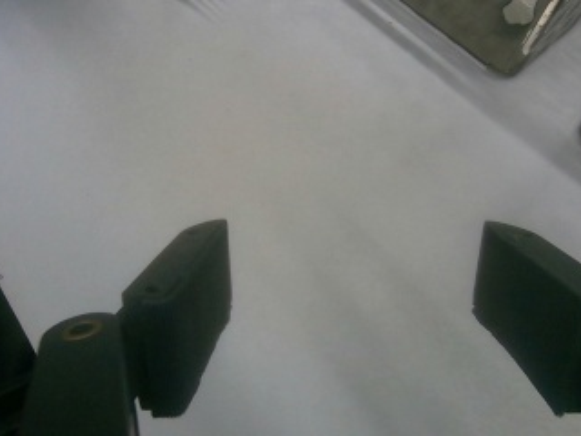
the spot at 420,246 range from camera (mm): 181
the spot at 358,220 range from camera (mm): 188
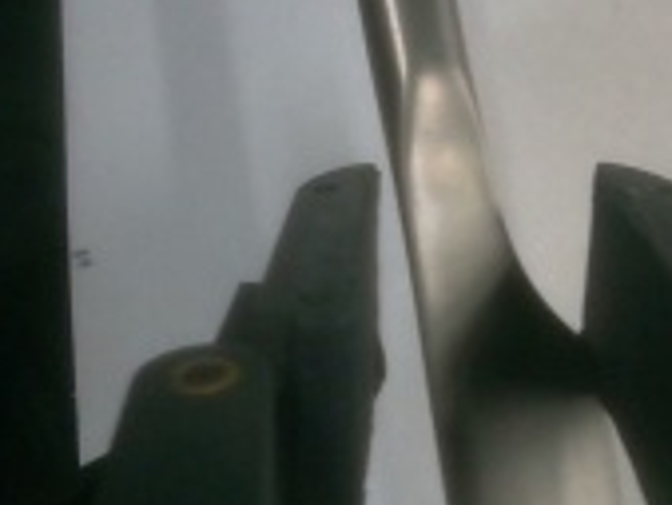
the spot at 662,292 range from camera (mm): 74
the spot at 479,240 range from camera (mm): 79
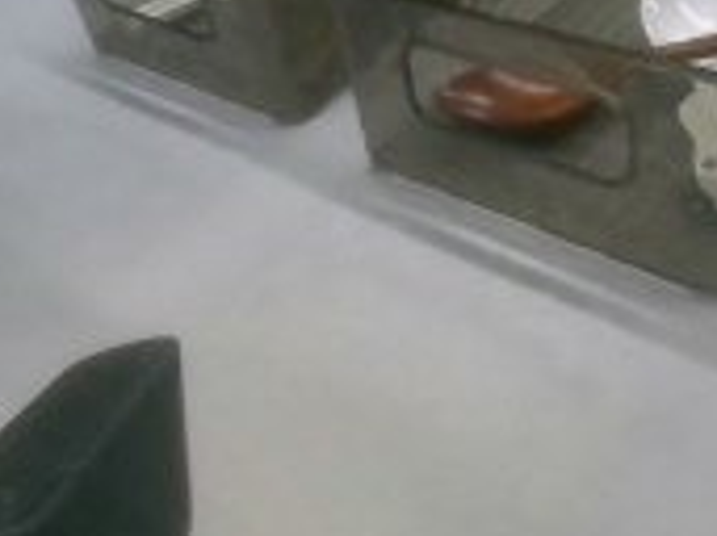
the spot at 471,496 range from camera (mm): 234
the spot at 337,249 range from camera (mm): 319
